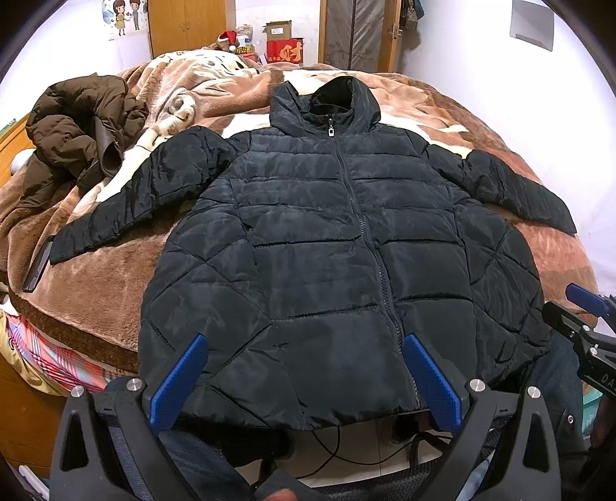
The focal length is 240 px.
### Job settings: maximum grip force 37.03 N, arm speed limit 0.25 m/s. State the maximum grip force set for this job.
37.03 N

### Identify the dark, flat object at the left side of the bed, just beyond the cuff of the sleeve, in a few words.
A smartphone

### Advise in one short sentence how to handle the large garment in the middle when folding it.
Grip the fabric gently away from the zipper, fold the sleeves inward, and press out the air slowly.

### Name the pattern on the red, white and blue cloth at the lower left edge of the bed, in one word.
Plaid

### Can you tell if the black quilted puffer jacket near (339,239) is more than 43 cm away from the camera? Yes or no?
No.

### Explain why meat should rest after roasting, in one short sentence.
Resting lets the juices redistribute so that less is lost when the meat is cut.

